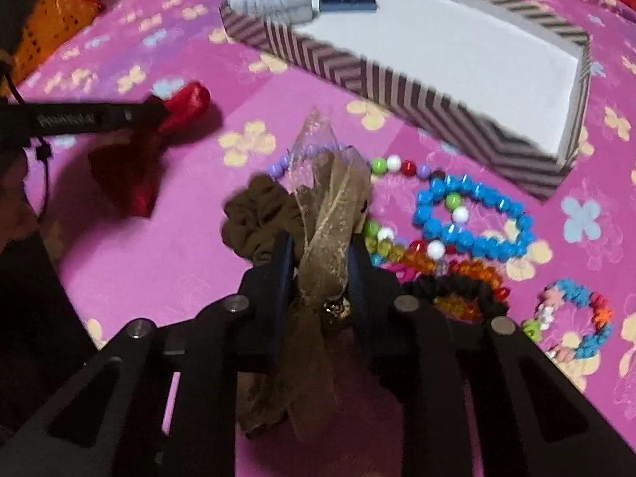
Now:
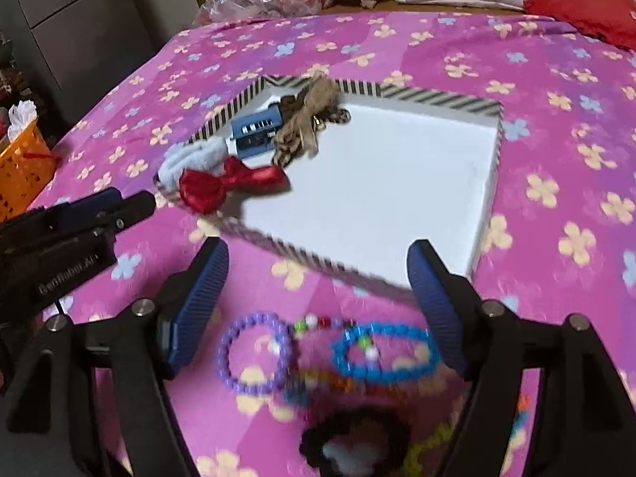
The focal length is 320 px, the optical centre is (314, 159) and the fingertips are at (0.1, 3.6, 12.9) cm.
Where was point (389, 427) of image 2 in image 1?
[484, 305]
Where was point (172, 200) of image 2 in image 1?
[236, 32]
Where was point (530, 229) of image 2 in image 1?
[608, 149]
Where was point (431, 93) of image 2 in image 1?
[525, 4]
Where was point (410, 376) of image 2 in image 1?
[501, 252]
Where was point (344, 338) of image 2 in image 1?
[430, 189]
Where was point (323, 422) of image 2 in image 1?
[403, 284]
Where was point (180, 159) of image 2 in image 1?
out of view
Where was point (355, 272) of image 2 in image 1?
[453, 102]
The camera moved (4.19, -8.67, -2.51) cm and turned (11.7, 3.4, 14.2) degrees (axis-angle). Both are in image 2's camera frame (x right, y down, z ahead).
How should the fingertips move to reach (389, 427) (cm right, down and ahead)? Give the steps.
Match in image 1: (484, 305)
Lens distortion: too large to triangulate
Depth ≈ 13.4 cm
Right of the camera ≈ 4.4 cm
Down from the camera ≈ 15.6 cm
Offset = (right, down, depth) - fingertips = (4.4, 15.6, 13.4) - (0.1, 3.6, 12.9) = (4.3, 12.0, 0.5) cm
Between the fingers? no
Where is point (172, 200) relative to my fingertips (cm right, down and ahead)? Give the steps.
Match in image 1: (236, 32)
Lens distortion: too large to triangulate
Depth ≈ 33.1 cm
Right of the camera ≈ -15.8 cm
Down from the camera ≈ 4.5 cm
Offset = (right, down, depth) - fingertips = (-15.8, 4.5, 33.1) - (0.1, 3.6, 12.9) = (-15.9, 0.9, 20.2) cm
Between the fingers? no
